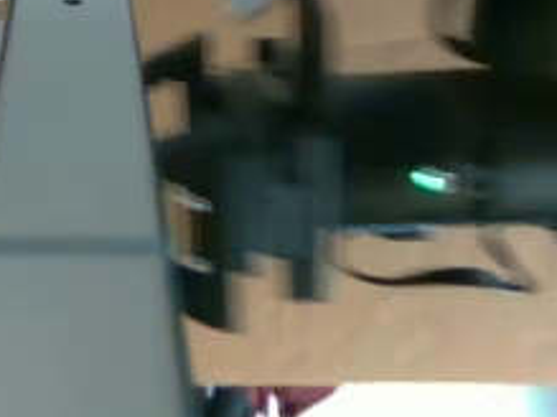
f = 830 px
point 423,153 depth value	282 millimeters
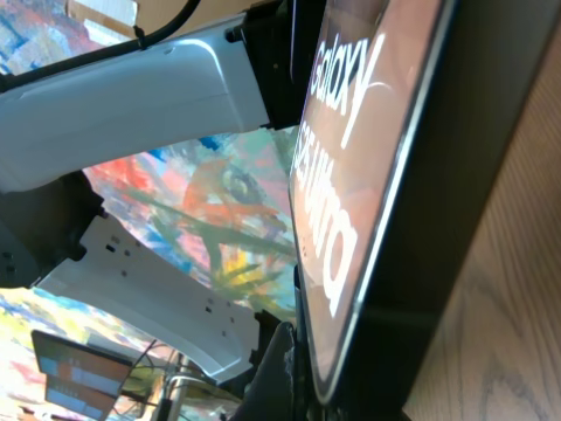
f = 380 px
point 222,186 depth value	1049 millimeters
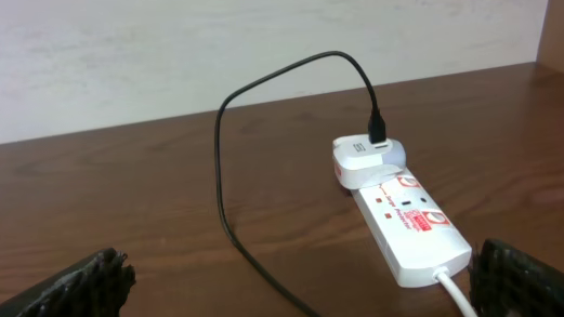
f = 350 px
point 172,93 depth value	582 millimeters
